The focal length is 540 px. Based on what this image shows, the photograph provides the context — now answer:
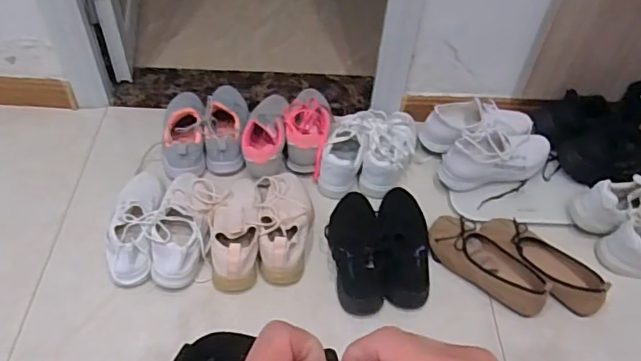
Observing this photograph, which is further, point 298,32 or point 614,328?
point 298,32

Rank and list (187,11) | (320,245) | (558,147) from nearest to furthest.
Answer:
(320,245), (558,147), (187,11)

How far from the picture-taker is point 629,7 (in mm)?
1002

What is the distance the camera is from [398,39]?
1.09 meters

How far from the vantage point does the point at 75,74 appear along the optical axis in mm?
1138

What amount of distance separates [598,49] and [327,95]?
58.0 cm

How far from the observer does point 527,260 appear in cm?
95.7

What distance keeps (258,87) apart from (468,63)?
490 mm

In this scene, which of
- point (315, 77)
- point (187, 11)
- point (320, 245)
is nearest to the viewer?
point (320, 245)

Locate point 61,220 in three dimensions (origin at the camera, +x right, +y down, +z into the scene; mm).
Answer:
(-493, 77, 1018)

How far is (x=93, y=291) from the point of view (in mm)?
930

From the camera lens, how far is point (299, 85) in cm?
130.3

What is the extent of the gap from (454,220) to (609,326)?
31.8 cm

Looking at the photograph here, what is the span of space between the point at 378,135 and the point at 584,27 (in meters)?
0.44

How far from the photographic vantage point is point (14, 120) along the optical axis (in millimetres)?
1189

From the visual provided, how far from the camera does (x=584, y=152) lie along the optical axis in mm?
1109

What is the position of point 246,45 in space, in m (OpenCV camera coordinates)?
(-0.196, -0.357, 1.409)

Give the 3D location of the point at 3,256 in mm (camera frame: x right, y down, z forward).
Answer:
(-568, 137, 960)

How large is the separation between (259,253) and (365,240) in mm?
210

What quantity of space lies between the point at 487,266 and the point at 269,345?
0.75 meters

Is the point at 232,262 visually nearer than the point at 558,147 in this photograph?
Yes

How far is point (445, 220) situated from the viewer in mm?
1021

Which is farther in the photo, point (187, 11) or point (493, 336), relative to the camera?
point (187, 11)
